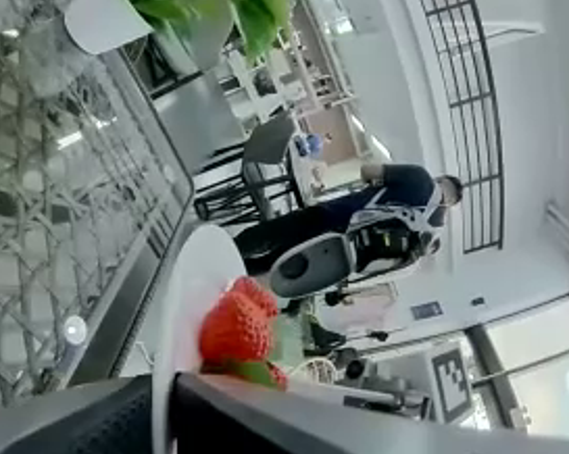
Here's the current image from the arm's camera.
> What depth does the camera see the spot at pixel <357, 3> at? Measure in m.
3.94 meters.
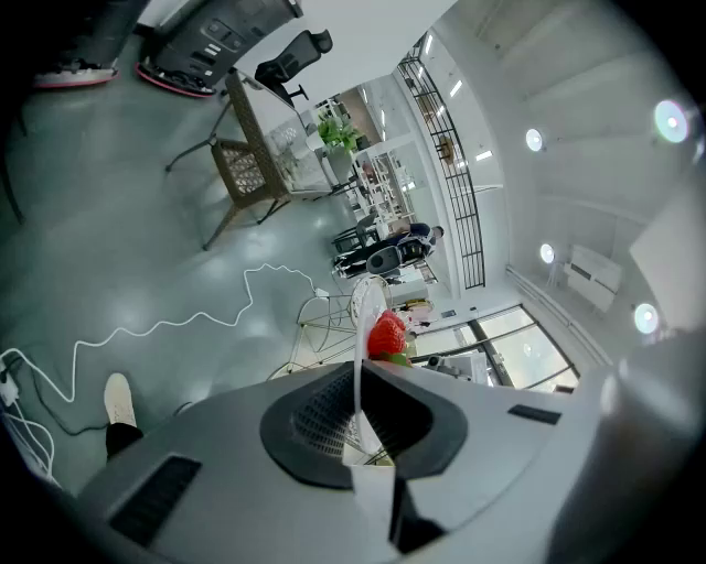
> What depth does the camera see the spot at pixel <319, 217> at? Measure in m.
2.42 meters.
